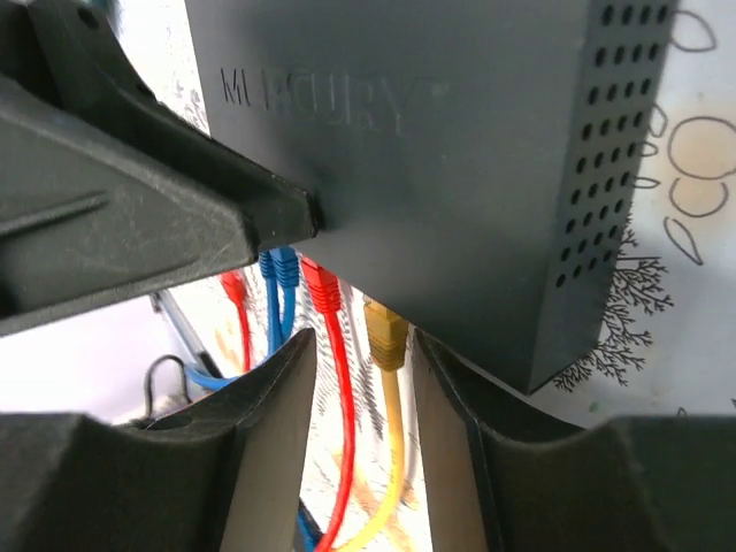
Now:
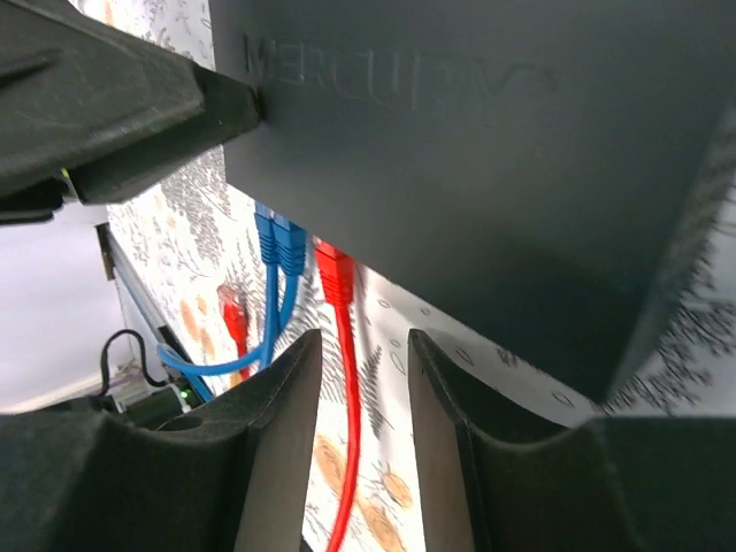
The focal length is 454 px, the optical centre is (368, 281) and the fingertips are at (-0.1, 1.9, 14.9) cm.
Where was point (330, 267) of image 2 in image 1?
[314, 277]
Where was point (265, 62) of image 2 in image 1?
[238, 92]
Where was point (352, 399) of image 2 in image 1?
[345, 400]
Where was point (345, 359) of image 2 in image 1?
[337, 362]
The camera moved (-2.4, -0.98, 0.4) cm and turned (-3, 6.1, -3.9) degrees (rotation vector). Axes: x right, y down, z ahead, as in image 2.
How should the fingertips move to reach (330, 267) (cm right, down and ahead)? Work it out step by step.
Match in image 1: (314, 277)
Lens distortion: small
With the camera's turn undone = (314, 277) rotated by (3, -6.1, 3.9) degrees = (265, 247)
Shift in x = 265 - 330 = -65 px
Pixels from centre = 265 - 368 = -103 px
Depth = (focal length × move right - pixels from centre × move ahead) / shift = (454 × (-2.4) - (-103) × 0.4) / (-65) = (-1089.6 - (-41.2)) / (-65) = -1048.4 / (-65) = 16.1 cm
Right of the camera = (x - centre x) × depth / focal length = (330 - 368) × 16.1 / 454 = -1.3 cm
Down from the camera = (y - centre y) × depth / focal length = (267 - 281) × 16.1 / 454 = -0.5 cm
Offset = (right, down, depth) - fingertips = (-1.3, -0.5, 16.1) - (-0.1, 1.9, 14.9) = (-1.2, -2.4, 1.2) cm
Would the fingertips close on that exact spot? no
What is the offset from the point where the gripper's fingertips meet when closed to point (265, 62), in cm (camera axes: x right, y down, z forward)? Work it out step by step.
Match in image 1: (238, 92)
Lens distortion: small
With the camera's turn undone = (238, 92) rotated by (3, -6.1, 3.9) degrees = (195, 45)
Shift in x = 195 - 265 = -70 px
Pixels from centre = 195 - 368 = -173 px
Depth = (focal length × move right - pixels from centre × move ahead) / shift = (454 × (-2.4) - (-173) × 0.4) / (-70) = (-1089.6 - (-69.2)) / (-70) = -1020.4 / (-70) = 14.6 cm
Right of the camera = (x - centre x) × depth / focal length = (265 - 368) × 14.6 / 454 = -3.3 cm
Down from the camera = (y - centre y) × depth / focal length = (62 - 281) × 14.6 / 454 = -7.0 cm
Offset = (right, down, depth) - fingertips = (-3.3, -7.0, 14.6) - (-0.1, 1.9, 14.9) = (-3.2, -8.9, -0.3) cm
Would the fingertips close on that exact spot? no
